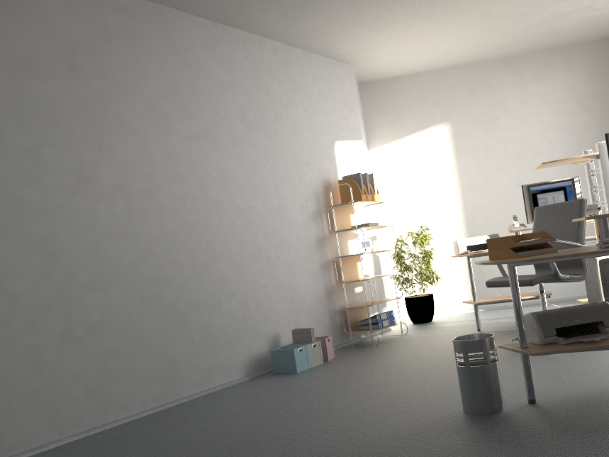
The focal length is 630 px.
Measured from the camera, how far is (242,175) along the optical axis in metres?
5.37

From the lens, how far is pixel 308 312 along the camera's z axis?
5819 mm

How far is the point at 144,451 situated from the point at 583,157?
4.50m

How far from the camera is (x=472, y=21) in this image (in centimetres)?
622

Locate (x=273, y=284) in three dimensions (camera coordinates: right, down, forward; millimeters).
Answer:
(-271, 492, 5479)

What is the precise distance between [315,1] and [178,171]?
6.03ft

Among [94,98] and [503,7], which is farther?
[503,7]

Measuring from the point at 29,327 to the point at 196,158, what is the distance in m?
1.86

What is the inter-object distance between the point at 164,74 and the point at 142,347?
206cm

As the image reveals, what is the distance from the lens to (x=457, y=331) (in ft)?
20.0

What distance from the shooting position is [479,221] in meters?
7.56

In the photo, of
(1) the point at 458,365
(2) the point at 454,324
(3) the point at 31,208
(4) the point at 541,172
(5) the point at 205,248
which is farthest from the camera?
(4) the point at 541,172

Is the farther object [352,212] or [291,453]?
[352,212]

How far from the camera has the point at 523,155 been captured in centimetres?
750

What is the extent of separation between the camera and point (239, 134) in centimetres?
542

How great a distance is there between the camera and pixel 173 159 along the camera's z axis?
188 inches

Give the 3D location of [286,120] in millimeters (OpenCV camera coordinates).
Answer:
(-173, -1022, 5977)

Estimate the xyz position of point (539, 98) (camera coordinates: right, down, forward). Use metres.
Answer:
(2.80, -1.55, 7.49)

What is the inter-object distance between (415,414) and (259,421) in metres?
0.91

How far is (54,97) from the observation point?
4.07 metres

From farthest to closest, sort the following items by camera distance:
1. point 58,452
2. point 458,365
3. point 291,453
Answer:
point 58,452
point 458,365
point 291,453

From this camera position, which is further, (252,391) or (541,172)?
(541,172)

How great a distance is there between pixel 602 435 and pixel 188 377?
9.63ft
